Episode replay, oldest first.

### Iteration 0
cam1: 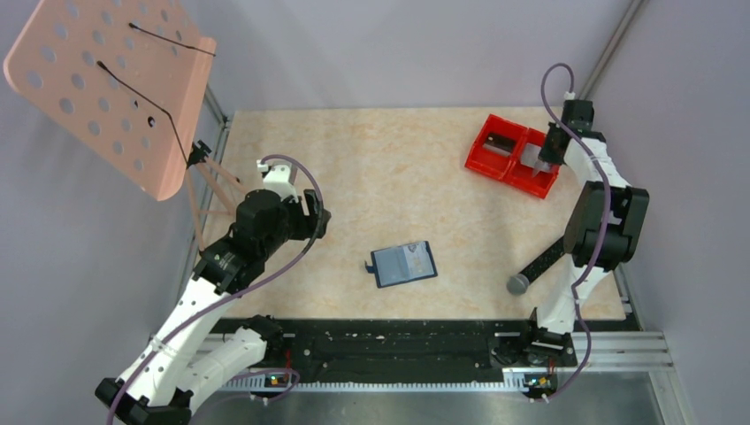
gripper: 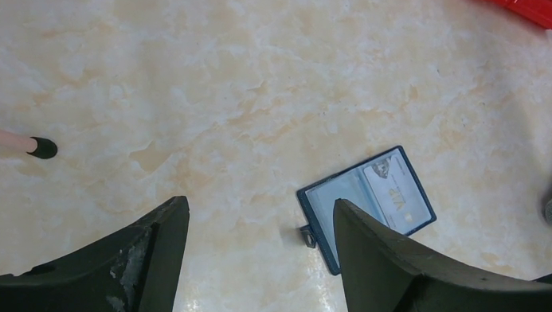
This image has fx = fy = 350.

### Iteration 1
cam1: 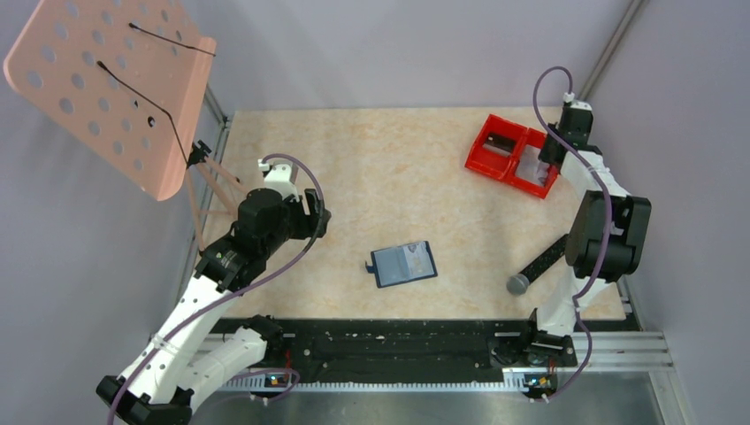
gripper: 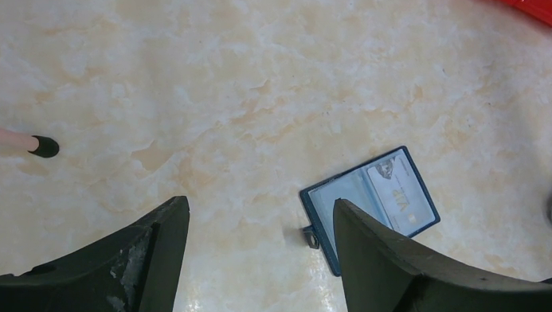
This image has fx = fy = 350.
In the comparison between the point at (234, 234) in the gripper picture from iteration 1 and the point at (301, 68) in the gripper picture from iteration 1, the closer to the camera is the point at (234, 234) in the gripper picture from iteration 1.
